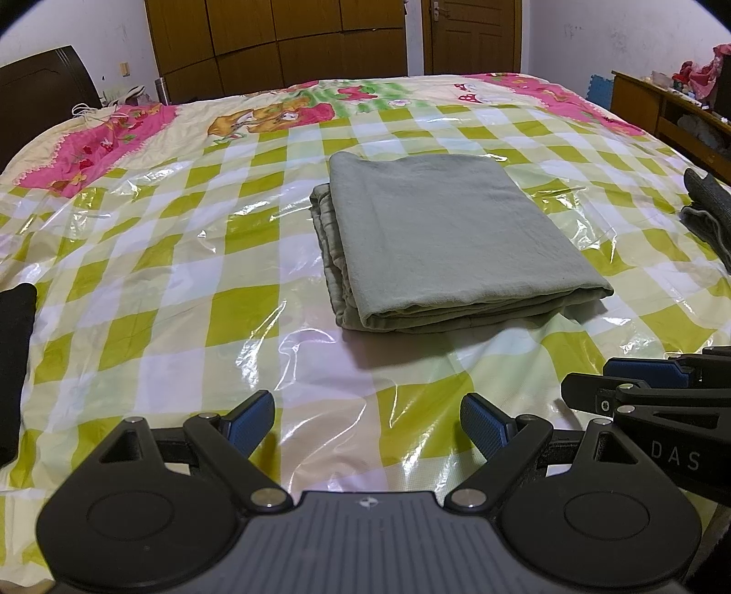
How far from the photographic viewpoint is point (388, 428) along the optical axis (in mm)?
180

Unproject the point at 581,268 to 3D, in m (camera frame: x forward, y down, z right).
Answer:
(0.223, -0.036, 0.165)

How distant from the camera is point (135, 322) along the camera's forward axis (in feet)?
0.812

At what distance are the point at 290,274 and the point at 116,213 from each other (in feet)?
1.292

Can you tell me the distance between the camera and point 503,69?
235.4cm

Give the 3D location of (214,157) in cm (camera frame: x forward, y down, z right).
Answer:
(50.7, -27.6, -26.8)

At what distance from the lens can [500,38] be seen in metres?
2.123

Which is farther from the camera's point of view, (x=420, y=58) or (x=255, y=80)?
(x=420, y=58)

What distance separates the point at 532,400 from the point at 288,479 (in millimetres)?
139

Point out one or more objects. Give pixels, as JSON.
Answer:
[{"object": "clear plastic sheet", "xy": [183, 274]}, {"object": "wooden cabinet", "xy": [672, 114]}]

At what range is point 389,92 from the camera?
745mm

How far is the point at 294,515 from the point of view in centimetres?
5.5

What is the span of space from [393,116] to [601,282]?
0.501 meters

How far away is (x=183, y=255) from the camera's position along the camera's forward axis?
0.304 m

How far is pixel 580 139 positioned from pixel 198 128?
0.912 meters

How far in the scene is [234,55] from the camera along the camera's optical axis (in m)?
1.658

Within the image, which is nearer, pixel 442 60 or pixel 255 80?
pixel 255 80

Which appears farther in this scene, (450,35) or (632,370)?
(450,35)
